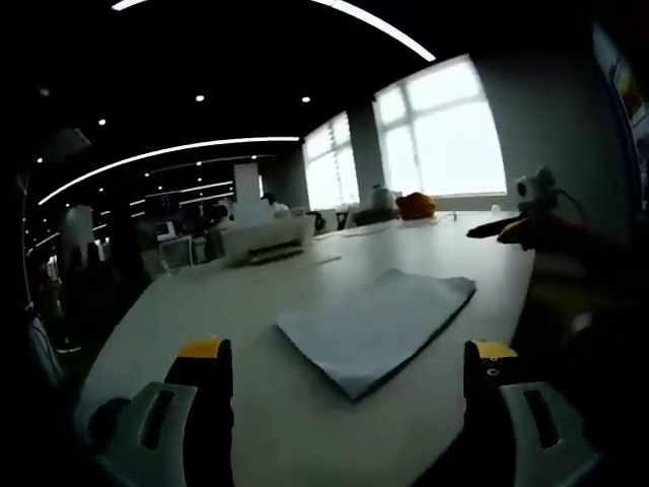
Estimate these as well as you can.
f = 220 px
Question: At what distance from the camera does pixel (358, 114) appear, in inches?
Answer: 121.7 in

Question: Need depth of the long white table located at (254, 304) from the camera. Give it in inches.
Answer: 16.1 in

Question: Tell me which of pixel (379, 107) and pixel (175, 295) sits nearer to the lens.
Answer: Pixel (175, 295)

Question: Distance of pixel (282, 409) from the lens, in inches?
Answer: 5.9 in

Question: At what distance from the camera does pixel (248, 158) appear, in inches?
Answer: 199.3 in

